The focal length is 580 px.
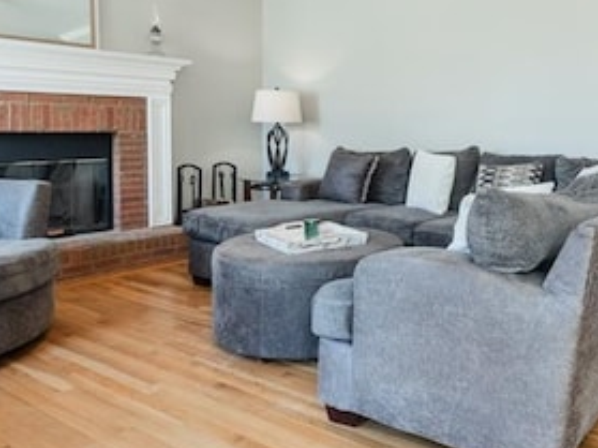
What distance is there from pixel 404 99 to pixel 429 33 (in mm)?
610

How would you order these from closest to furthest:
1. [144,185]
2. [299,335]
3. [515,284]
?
[515,284] < [299,335] < [144,185]

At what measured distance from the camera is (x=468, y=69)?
4363mm

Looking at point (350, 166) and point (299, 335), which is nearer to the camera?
point (299, 335)

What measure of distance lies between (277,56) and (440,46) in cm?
187

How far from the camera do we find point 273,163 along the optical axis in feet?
18.5

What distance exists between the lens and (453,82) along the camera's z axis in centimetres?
448

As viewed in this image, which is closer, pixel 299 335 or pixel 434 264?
pixel 434 264

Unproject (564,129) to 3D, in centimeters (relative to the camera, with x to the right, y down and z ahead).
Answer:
(190, -67, 383)

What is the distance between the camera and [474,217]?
1653 mm

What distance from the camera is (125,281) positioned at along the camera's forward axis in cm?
435

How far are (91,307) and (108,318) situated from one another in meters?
0.28

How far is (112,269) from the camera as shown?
15.2 feet

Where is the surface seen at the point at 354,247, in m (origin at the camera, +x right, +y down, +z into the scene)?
(0.29, 0.10, 2.86)

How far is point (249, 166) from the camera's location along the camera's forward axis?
5.98 m

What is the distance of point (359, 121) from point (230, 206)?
1.64 m

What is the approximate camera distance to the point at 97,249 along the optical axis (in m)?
4.53

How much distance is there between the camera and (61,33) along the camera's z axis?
15.4ft

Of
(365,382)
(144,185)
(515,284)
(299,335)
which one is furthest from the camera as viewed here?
(144,185)

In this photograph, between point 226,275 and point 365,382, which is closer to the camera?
point 365,382

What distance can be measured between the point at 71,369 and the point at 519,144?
122 inches

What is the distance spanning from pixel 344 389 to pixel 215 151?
391cm

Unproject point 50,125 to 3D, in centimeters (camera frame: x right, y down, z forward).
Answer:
(-172, -76, 469)
